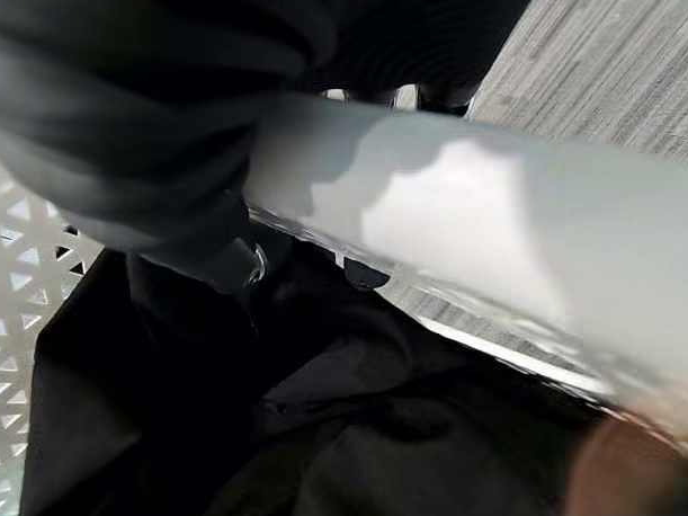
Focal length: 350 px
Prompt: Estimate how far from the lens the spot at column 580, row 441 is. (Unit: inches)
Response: Approx. 3.2 inches

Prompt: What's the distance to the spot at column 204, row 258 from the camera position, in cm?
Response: Approx. 8.8 centimeters

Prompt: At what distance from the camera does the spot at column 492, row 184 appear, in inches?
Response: Approx. 2.6 inches

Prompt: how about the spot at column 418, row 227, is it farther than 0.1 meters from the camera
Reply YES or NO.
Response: NO

